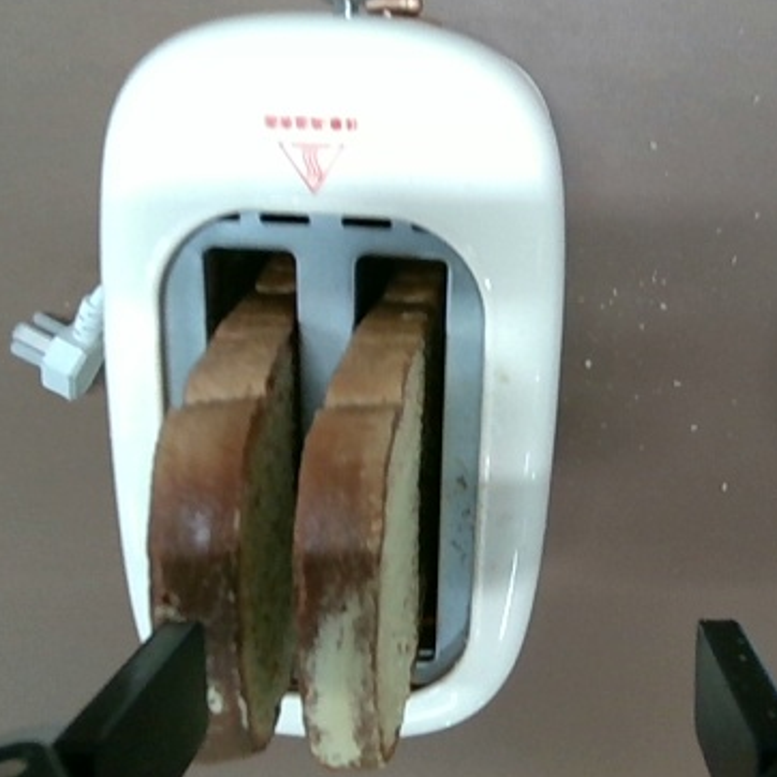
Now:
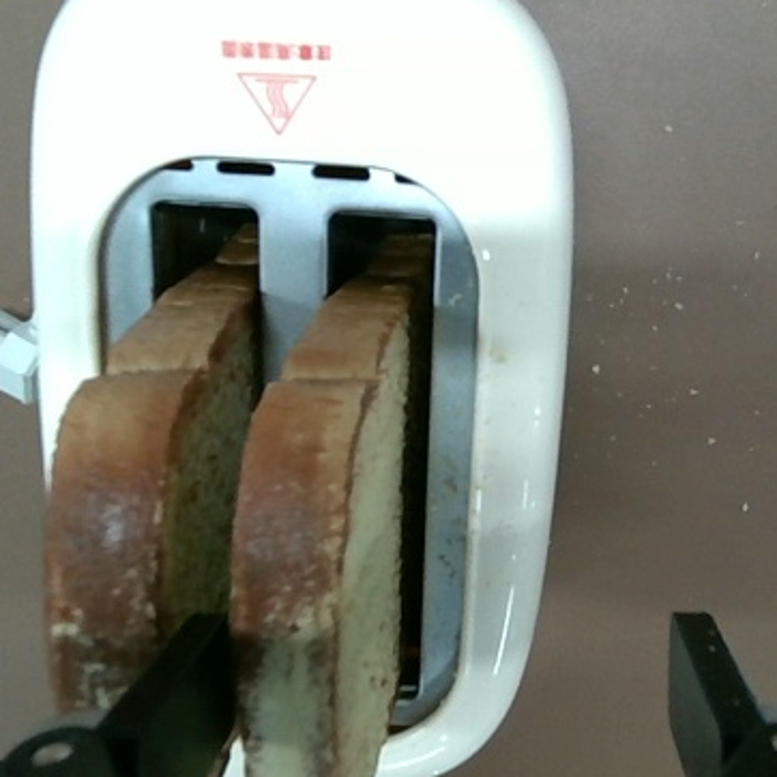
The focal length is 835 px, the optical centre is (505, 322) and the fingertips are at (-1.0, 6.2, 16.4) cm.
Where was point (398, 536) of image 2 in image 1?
[417, 525]
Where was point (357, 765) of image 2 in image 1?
[390, 715]
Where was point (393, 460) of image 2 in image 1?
[413, 463]
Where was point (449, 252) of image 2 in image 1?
[459, 287]
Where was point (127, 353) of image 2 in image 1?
[199, 384]
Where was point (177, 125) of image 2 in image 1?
[226, 183]
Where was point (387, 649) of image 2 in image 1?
[409, 620]
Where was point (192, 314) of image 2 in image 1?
[247, 347]
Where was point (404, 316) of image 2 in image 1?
[421, 342]
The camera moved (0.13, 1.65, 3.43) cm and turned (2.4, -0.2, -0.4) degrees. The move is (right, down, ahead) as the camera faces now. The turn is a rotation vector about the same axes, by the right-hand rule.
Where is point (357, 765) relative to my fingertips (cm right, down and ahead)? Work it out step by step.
Match in image 1: (390, 715)
Lens distortion: small
With the camera's turn undone = (390, 715) rotated by (-2.4, 0.2, 0.4) degrees = (388, 758)
Parallax in x = 388 - 357 = 31 px
Pixels from centre = 388 - 505 = -117 px
Depth = (focal length * move right - pixels from centre * move ahead) / parallax = (835 * 0.13 - (-117) * 3.43) / 31 = (108.55 - (-401.31)) / 31 = 509.86 / 31 = 16.4 cm
Right of the camera = (x - centre x) * depth / focal length = (357 - 505) * 16.4 / 835 = -2.9 cm
Down from the camera = (y - centre y) * depth / focal length = (765 - 322) * 16.4 / 835 = 8.7 cm
Offset = (right, down, depth) - fingertips = (-2.9, 8.7, 16.4) - (-1.0, 6.2, 16.4) = (-1.9, 2.5, 0.0) cm
Between the fingers? no
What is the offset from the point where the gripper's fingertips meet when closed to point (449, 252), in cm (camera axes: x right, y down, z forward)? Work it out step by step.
Match in image 1: (459, 287)
Lens distortion: small
With the camera's turn undone = (459, 287) rotated by (-2.4, 0.2, 0.4) degrees = (462, 322)
Parallax in y = 322 - 252 = 70 px
Pixels from centre = 322 - 322 = 0 px
Depth = (focal length * move down - pixels from centre * move ahead) / parallax = (835 * 1.65 - 0 * 3.43) / 70 = (1377.75 - 0) / 70 = 1377.75 / 70 = 19.7 cm
Right of the camera = (x - centre x) * depth / focal length = (449 - 505) * 19.7 / 835 = -1.3 cm
Down from the camera = (y - centre y) * depth / focal length = (252 - 322) * 19.7 / 835 = -1.7 cm
Offset = (right, down, depth) - fingertips = (-1.3, -1.7, 19.7) - (-1.0, 6.2, 16.4) = (-0.3, -7.9, 3.3) cm
Between the fingers? no
